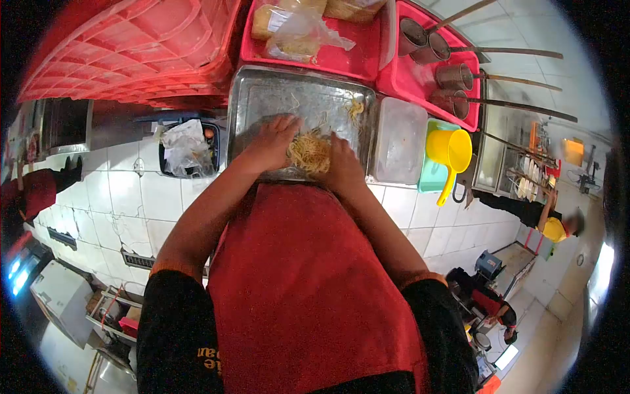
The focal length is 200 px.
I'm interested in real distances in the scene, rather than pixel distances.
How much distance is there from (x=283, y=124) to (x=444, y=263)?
2.807m

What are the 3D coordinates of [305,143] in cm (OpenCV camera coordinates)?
(-1.4, -13.6, 49.1)

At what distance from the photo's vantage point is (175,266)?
0.808 feet

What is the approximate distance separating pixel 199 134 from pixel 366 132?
73.4 centimetres

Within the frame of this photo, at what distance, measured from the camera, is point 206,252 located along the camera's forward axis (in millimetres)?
302

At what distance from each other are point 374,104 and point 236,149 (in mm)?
391

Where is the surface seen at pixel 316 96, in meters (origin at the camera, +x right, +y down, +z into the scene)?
(0.014, -0.268, 0.491)

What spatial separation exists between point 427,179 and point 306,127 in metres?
0.470

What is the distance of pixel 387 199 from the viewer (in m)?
1.678

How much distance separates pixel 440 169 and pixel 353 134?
0.401 meters

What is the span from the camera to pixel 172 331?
0.226 m

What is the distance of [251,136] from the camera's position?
0.488 metres

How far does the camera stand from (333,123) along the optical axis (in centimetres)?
52.2

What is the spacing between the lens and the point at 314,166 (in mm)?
520

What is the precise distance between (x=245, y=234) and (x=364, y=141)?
1.329 ft

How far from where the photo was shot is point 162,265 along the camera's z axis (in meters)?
0.235

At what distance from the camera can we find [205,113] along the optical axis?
0.779m

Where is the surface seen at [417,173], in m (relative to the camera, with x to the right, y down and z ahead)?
(0.329, -0.075, 0.563)
